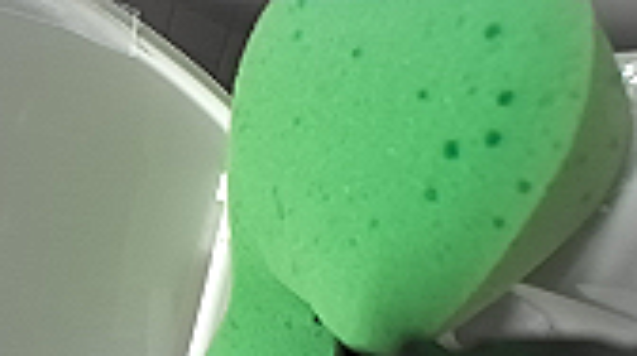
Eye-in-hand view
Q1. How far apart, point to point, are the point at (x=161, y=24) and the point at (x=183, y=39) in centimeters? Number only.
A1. 3.2

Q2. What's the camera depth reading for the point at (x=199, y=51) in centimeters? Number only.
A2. 46.4

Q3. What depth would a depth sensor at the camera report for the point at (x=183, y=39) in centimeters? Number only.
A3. 44.9

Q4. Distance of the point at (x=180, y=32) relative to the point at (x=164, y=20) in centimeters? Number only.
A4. 2.2

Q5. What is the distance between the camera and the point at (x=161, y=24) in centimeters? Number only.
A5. 42.9

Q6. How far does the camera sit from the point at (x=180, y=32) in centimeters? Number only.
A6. 44.3

